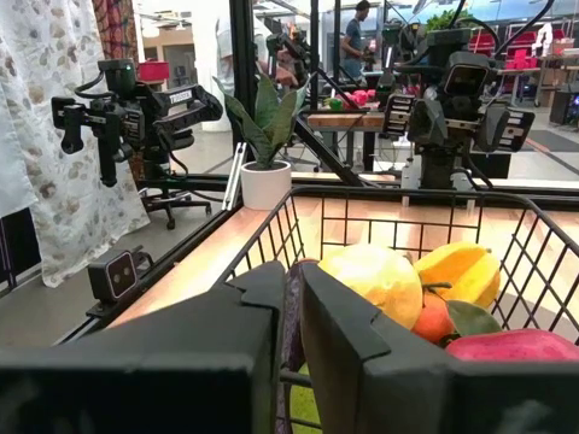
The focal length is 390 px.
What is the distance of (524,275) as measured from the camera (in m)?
0.484

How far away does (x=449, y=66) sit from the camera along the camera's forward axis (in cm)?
54.0

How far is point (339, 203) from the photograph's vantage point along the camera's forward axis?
2.514 ft

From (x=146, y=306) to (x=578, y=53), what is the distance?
4554mm

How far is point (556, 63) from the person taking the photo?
3844 millimetres

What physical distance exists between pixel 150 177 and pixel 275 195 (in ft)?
1.019

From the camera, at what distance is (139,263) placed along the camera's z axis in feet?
1.558

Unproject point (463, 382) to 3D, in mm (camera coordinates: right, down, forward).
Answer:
(19, 18, 45)

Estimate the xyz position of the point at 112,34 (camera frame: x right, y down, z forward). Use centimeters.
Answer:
(-120.0, -124.1, 254.1)

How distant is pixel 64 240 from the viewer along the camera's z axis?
176.9 centimetres

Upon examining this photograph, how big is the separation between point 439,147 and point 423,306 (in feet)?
1.487

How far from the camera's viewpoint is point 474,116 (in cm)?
57.7

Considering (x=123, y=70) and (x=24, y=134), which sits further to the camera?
(x=24, y=134)

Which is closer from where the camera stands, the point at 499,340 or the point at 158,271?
the point at 499,340

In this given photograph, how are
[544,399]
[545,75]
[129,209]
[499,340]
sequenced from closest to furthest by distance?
1. [544,399]
2. [499,340]
3. [129,209]
4. [545,75]

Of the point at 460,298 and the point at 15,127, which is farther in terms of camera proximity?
the point at 15,127

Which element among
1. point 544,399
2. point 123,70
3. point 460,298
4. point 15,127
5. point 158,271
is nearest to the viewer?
point 544,399

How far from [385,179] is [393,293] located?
62.8 cm

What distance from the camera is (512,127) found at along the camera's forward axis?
56.0 cm

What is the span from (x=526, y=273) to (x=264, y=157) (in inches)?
17.47

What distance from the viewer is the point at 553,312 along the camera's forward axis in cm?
40.7

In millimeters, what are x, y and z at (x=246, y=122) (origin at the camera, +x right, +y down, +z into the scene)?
(-76, -166, 680)

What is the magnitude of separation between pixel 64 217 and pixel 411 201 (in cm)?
163.9
